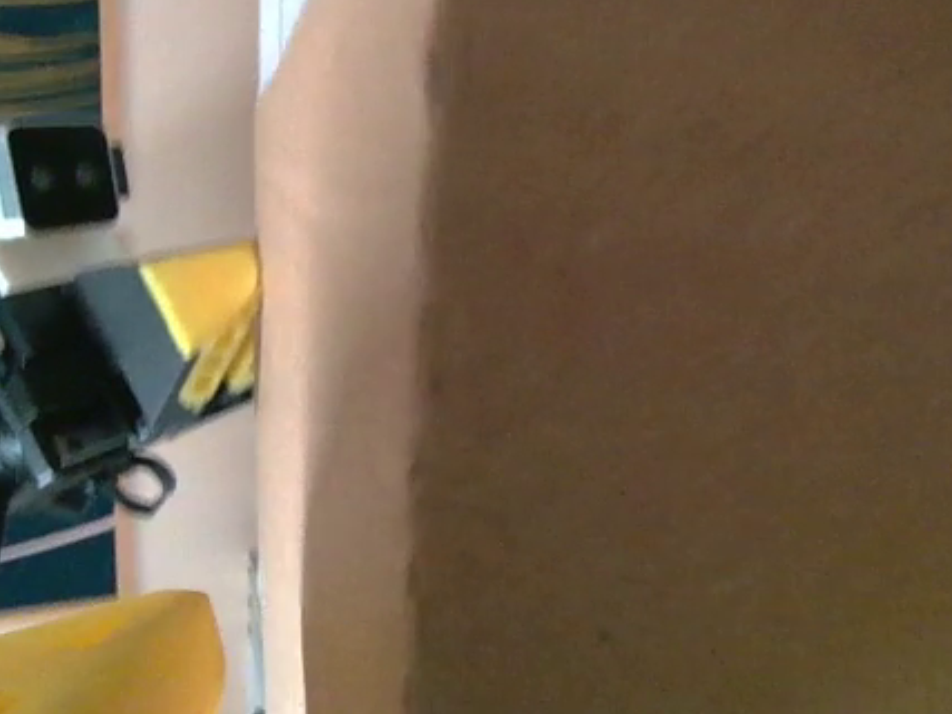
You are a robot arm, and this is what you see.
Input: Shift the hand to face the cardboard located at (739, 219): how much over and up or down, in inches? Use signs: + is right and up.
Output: [+0.4, +2.0]
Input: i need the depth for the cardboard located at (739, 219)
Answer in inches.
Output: 2.4
